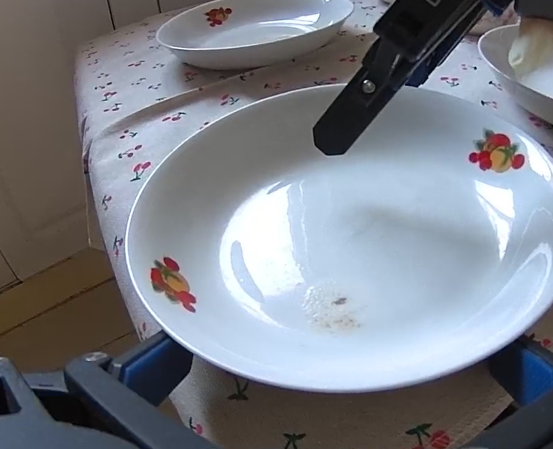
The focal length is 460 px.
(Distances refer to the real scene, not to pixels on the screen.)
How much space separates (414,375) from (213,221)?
0.413ft

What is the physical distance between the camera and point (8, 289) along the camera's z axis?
0.858 metres

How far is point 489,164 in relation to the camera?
0.639ft

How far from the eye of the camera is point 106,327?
2.968 ft

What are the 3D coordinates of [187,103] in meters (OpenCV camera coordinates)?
(-0.069, -0.090, 0.331)

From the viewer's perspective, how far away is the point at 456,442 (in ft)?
0.410

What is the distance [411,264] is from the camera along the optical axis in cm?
17.5

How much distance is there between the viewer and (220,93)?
335 mm

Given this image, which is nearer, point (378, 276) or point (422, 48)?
point (422, 48)

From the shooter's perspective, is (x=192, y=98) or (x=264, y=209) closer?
(x=264, y=209)

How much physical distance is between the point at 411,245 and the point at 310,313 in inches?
2.05

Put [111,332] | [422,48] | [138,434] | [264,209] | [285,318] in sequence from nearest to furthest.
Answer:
1. [138,434]
2. [422,48]
3. [285,318]
4. [264,209]
5. [111,332]

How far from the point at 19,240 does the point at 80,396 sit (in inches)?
34.66

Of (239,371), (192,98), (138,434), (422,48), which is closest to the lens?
(138,434)

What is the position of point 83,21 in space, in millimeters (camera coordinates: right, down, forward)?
(-342, -341, 675)

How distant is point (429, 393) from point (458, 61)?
0.285 metres

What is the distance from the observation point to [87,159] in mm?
309

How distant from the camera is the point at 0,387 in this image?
0.087m

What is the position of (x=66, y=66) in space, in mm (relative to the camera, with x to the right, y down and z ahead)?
(-377, -270, 704)

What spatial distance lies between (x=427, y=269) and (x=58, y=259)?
901 millimetres

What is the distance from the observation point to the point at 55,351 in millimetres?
871

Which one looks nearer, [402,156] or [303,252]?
[303,252]
